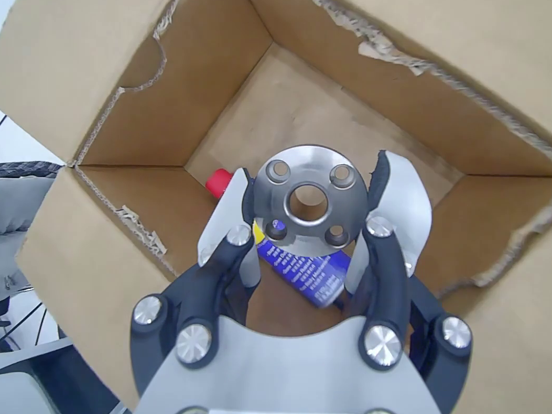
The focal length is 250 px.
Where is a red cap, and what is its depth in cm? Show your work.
Pixel: (217, 182)
Opposite edges: (211, 193), (225, 170)
Span in the image = √((225 − 211)² + (193 − 170)²) = 27 px
True span ≈ 3.2 cm
Distance from the camera = focal length × true span ÷ span in the image = 250 × 3.2 ÷ 27 = 29.6 cm
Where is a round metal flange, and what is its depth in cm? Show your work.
Pixel: (315, 166)
Opposite edges: (310, 145), (310, 256)
Span in the image = 256 − 145 = 111 px
True span ≈ 5.0 cm
Distance from the camera = focal length × true span ÷ span in the image = 250 × 5.0 ÷ 111 = 11.3 cm
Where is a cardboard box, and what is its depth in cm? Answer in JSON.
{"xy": [476, 43], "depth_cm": 13.7}
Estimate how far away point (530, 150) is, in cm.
14.8
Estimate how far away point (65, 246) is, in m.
0.208
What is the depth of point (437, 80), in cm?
15.5
